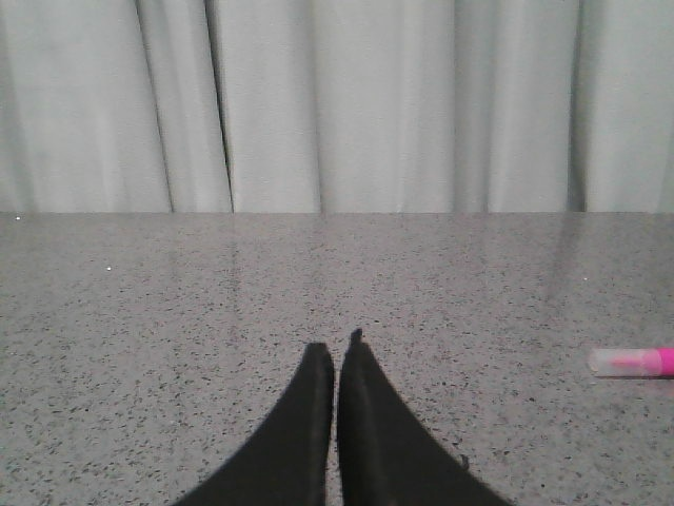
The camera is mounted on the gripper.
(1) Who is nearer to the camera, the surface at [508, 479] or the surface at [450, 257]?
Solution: The surface at [508, 479].
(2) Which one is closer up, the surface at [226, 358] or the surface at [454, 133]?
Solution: The surface at [226, 358].
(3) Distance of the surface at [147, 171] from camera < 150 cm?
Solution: Yep.
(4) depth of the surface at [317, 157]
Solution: 61.9 cm.
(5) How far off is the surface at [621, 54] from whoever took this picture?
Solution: 56.3 cm.
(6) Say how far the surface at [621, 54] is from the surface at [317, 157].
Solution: 34.9 cm.
